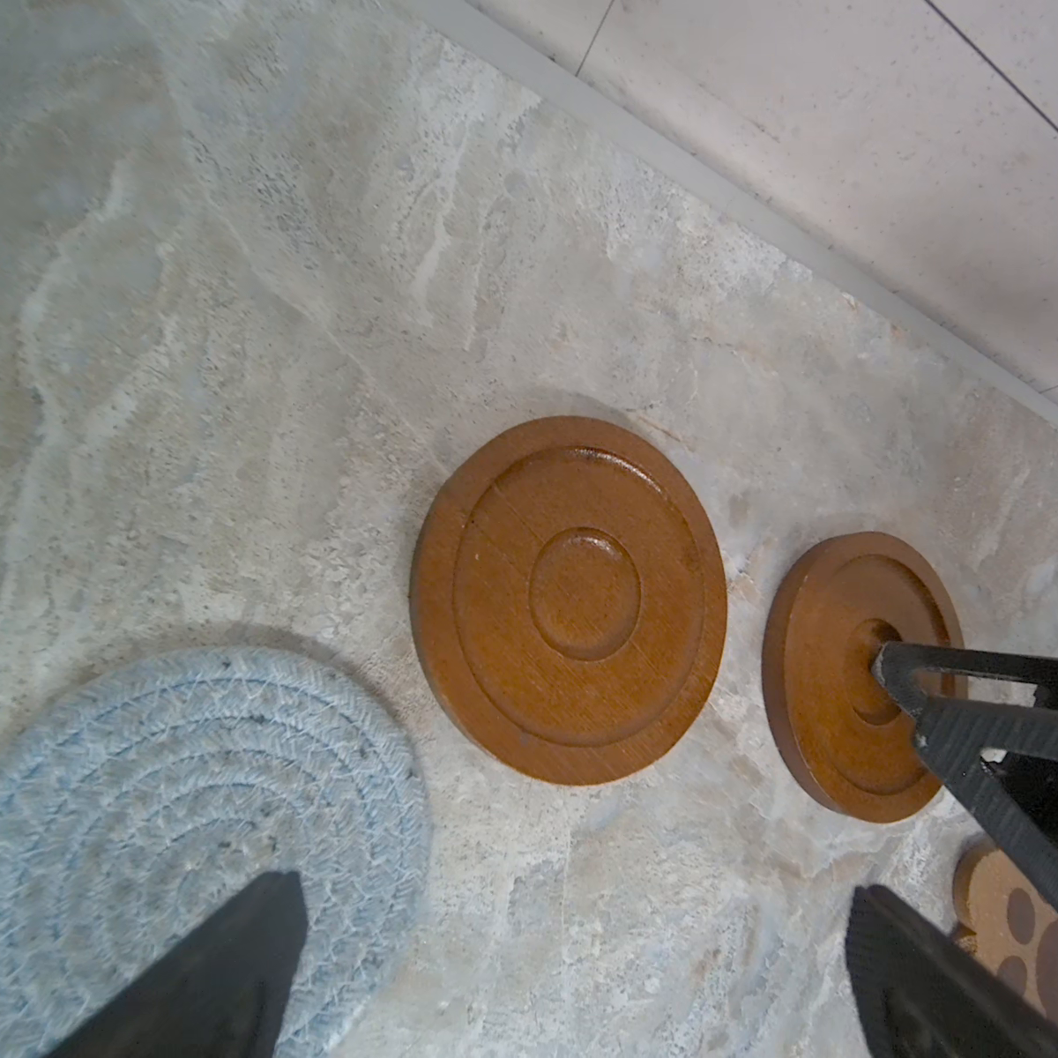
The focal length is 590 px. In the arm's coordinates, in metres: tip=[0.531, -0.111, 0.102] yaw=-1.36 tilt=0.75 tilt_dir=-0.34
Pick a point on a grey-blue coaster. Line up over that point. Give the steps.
Grey-blue coaster: at (220, 765)
Going straight down, the gripper lands at: (435, 796)
Gap right in the image: about -0.055 m
Gap up in the image: about 0.013 m
Image right, in the arm's axes = (cos(yaw), sin(yaw)) = (cos(-1.36), sin(-1.36)) = (0.209, -0.978)
Image up, in the arm's axes = (-sin(yaw), cos(yaw)) = (0.978, 0.209)
Move = gap right * image right + gap up * image up = -0.055 * (0.209, -0.978) + 0.013 * (0.978, 0.209) = (0.001, 0.057) m
Target = tip + move = (0.531, -0.111) + (0.001, 0.057) = (0.532, -0.054) m
Distance to move = sqrt(0.001^2 + 0.057^2) = 0.057 m
Lined up before moving (within 0.02 m)? 0.057 >= 0.02, so no
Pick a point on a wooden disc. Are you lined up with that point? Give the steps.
Wooden disc: at (567, 563)
Going straight down, the gripper lands at: (435, 796)
Gap right in the image: about 0.038 m
Gap up in the image: about 0.066 m
Image right, in the arm's axes = (cos(yaw), sin(yaw)) = (cos(-1.36), sin(-1.36)) = (0.209, -0.978)
Image up, in the arm's axes = (-sin(yaw), cos(yaw)) = (0.978, 0.209)
Move = gap right * image right + gap up * image up = 0.038 * (0.209, -0.978) + 0.066 * (0.978, 0.209) = (0.072, -0.023) m
Target = tip + move = (0.531, -0.111) + (0.072, -0.023) = (0.603, -0.134) m
Distance to move = sqrt(0.072^2 + (-0.023)^2) = 0.076 m
Lined up (within 0.02 m)? 0.076 >= 0.02, so no
